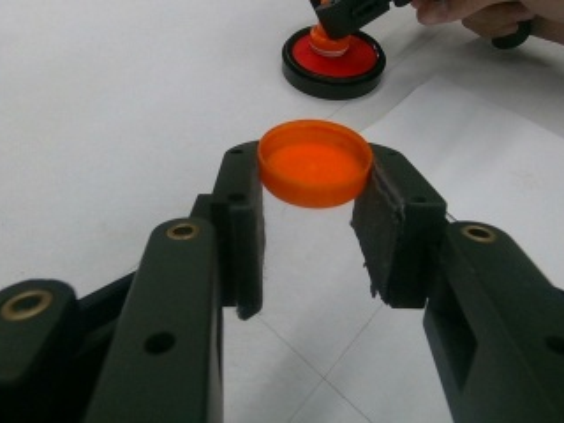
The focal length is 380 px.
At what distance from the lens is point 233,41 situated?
280 millimetres

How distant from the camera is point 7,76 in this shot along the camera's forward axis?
0.25m

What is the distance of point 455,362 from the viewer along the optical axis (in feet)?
0.24

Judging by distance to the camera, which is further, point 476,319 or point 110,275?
point 110,275

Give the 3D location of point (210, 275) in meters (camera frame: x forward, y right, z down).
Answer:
(0.068, -0.013, 0.011)

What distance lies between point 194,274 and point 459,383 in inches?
2.05

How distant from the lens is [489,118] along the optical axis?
0.24 metres

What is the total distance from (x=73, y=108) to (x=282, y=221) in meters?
0.15

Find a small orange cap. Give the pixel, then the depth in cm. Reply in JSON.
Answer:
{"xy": [316, 163], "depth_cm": 11.2}

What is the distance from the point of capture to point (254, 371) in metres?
0.15

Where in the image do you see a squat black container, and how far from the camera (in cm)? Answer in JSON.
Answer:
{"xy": [333, 62], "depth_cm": 24.8}

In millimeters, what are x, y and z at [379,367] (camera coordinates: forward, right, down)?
(149, 38, 61)

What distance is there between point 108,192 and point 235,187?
0.431ft

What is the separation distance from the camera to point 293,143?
12.0 centimetres

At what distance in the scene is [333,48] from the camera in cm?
24.6

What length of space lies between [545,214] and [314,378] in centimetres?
14.8

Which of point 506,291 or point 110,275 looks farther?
point 110,275

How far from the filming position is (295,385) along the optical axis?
5.69 inches

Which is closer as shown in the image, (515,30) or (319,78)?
(319,78)
